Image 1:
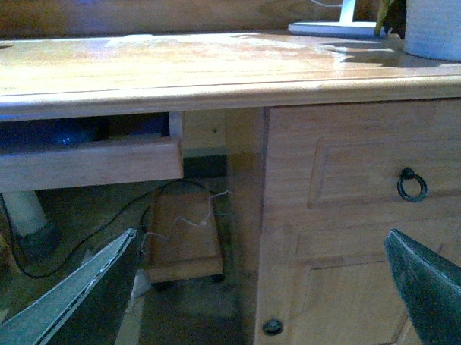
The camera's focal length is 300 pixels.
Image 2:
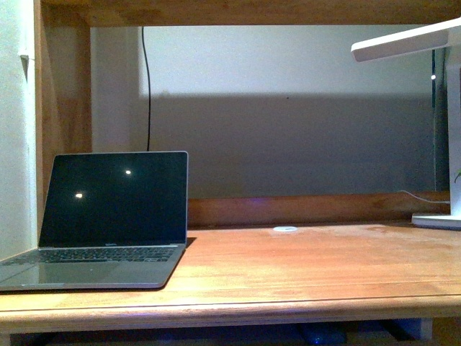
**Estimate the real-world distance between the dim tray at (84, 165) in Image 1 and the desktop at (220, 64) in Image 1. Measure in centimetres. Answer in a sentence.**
The desktop at (220, 64) in Image 1 lies at a distance from the dim tray at (84, 165) in Image 1 of about 22.2 cm.

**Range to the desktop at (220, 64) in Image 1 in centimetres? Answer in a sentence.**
The z-distance from the camera to the desktop at (220, 64) in Image 1 is 41.9 cm.

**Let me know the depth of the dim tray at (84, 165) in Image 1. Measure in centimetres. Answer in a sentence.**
The depth at the dim tray at (84, 165) in Image 1 is 34.0 cm.

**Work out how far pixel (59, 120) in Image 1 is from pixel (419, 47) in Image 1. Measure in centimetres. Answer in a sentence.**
The segment joining pixel (59, 120) in Image 1 and pixel (419, 47) in Image 1 has a length of 49.1 cm.

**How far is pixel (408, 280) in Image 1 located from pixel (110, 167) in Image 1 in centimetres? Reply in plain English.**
Straight-line distance, pixel (408, 280) in Image 1 to pixel (110, 167) in Image 1: 32.2 cm.

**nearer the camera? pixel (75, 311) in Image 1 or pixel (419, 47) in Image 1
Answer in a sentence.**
Of pixel (75, 311) in Image 1 and pixel (419, 47) in Image 1, the lower depth value goes to pixel (75, 311) in Image 1.

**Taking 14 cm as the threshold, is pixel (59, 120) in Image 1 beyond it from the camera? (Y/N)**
Y.

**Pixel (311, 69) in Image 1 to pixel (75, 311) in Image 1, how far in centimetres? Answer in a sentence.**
The straight-line distance between pixel (311, 69) in Image 1 and pixel (75, 311) in Image 1 is 37.6 cm.

